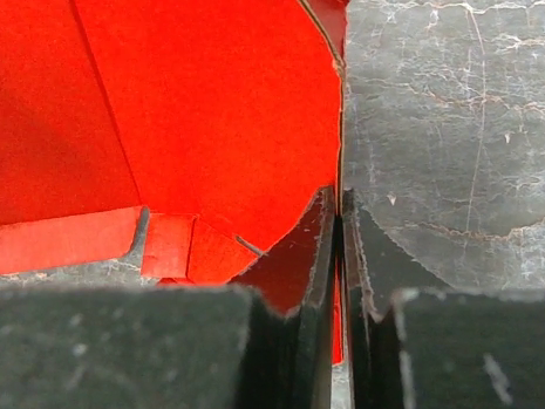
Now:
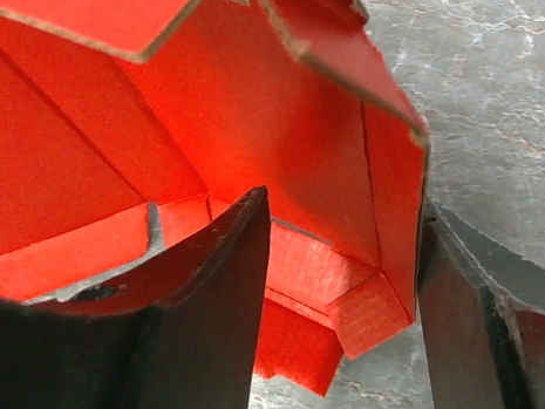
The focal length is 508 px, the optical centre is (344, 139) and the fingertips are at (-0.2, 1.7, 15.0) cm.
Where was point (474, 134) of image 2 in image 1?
[390, 93]
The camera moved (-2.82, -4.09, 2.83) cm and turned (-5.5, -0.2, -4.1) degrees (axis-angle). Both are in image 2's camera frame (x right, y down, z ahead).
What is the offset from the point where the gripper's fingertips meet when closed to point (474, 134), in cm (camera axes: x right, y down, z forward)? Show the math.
Match in image 1: (390, 93)
Lens distortion: small
Corrected for the turn = (390, 93) rotated by (5.5, 0.2, 4.1) degrees = (397, 47)
Shift in y = 47 - 134 = -87 px
Pixels from centre = 47 - 139 = -92 px
Depth = (focal length * move down - pixels from centre * move ahead) / shift = (508 * (-4.09) - (-92) * 2.83) / (-87) = (-2077.72 - (-260.36)) / (-87) = -1817.36 / (-87) = 20.9 cm
Right of the camera = (x - centre x) * depth / focal length = (474 - 344) * 20.9 / 508 = 5.3 cm
Down from the camera = (y - centre y) * depth / focal length = (134 - 139) * 20.9 / 508 = -0.2 cm
Offset = (right, down, depth) - fingertips = (5.3, -0.2, 20.9) - (-0.2, 1.7, 15.0) = (5.5, -1.9, 5.9) cm
Would the fingertips close on that exact spot? no
